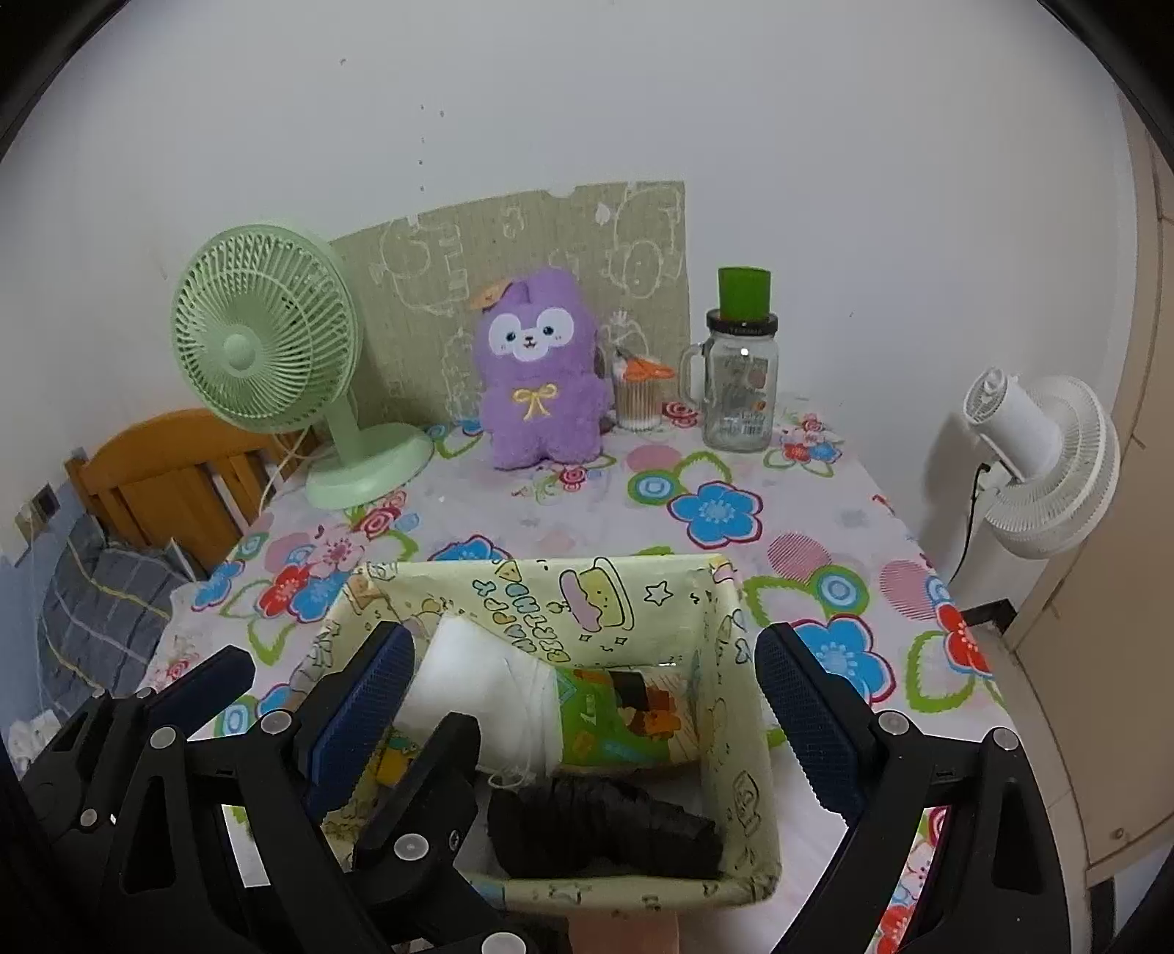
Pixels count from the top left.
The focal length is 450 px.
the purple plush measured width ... 11.9 cm
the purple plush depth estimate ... 43.7 cm
